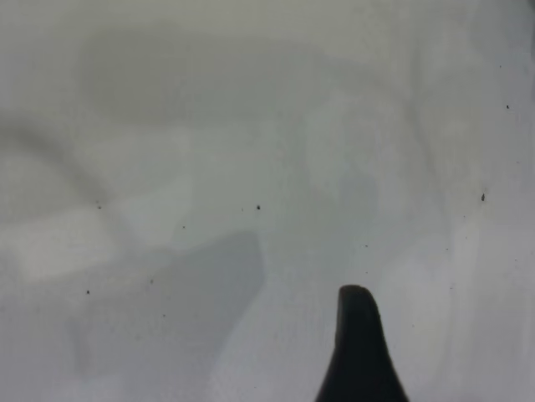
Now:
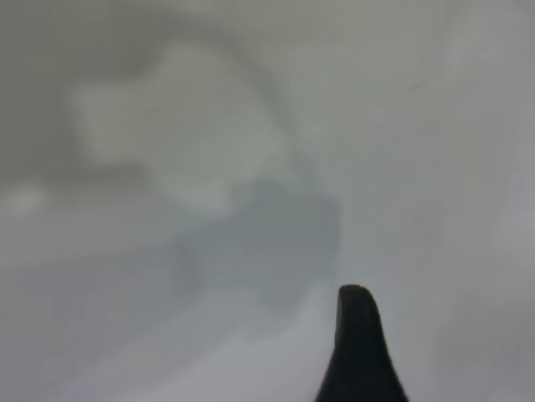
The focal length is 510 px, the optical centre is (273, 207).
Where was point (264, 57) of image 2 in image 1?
[85, 191]
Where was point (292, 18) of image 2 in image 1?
[115, 147]
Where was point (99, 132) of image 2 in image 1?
out of view
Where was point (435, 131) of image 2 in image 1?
[287, 240]
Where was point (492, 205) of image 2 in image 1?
hidden
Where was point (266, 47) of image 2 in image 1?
[86, 181]
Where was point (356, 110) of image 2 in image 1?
[200, 232]
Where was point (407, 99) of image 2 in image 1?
[254, 213]
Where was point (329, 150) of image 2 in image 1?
[174, 278]
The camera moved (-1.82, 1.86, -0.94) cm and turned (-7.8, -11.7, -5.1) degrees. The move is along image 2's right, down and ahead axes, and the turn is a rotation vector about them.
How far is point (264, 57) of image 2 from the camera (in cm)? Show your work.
Same point in image 1: (85, 191)
Lens distortion: small
Corrected for the turn = (85, 191) rotated by (7.8, 11.7, 5.1) degrees = (200, 112)
Parallax in x = 200 - 264 = -64 px
Pixels from centre = 200 - 273 = -73 px
Depth = (focal length * move right - pixels from centre * move ahead) / parallax = (510 * (-1.82) - (-73) * (-0.94)) / (-64) = (-928.2 - 68.62) / (-64) = -996.82 / (-64) = 15.6 cm
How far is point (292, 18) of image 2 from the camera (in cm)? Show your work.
Same point in image 1: (115, 147)
Lens distortion: small
Corrected for the turn = (115, 147) rotated by (7.8, 11.7, 5.1) degrees = (230, 70)
Parallax in x = 230 - 292 = -62 px
Pixels from centre = 230 - 273 = -43 px
Depth = (focal length * move right - pixels from centre * move ahead) / parallax = (510 * (-1.82) - (-43) * (-0.94)) / (-62) = (-928.2 - 40.42) / (-62) = -968.62 / (-62) = 15.6 cm
